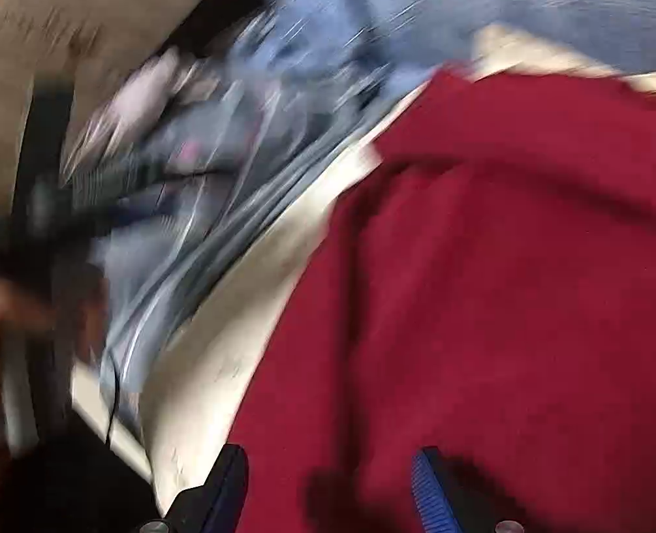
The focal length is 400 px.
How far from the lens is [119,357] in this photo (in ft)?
1.085

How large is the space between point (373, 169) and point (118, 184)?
166 millimetres

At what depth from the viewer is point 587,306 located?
135 millimetres

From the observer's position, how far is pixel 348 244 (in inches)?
9.07

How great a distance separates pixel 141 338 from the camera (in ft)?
1.042

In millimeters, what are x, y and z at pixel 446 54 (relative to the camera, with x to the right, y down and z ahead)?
(137, -260, 420)

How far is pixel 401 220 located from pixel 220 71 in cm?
44.5

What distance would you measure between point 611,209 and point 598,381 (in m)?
0.088

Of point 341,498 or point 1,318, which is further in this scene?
point 1,318

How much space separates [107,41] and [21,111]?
0.491 feet

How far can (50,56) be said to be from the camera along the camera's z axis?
384mm

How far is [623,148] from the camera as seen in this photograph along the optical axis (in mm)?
159

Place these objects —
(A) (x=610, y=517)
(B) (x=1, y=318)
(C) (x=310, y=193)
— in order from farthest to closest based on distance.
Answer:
(C) (x=310, y=193), (B) (x=1, y=318), (A) (x=610, y=517)

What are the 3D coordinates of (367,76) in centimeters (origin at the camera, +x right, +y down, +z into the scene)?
(5.3, -26.1, 50.3)

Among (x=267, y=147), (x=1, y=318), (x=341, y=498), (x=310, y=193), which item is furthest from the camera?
(x=267, y=147)

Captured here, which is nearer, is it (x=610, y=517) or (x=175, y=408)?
(x=610, y=517)

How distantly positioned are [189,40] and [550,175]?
57.2 cm

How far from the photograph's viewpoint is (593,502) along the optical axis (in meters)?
0.085

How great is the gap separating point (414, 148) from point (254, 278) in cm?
14.4

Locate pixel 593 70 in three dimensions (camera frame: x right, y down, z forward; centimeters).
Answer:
(25.0, -20.5, 29.4)

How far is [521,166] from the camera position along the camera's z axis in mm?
193

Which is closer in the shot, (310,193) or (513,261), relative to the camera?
(513,261)

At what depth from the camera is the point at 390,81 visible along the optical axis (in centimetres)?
50.0
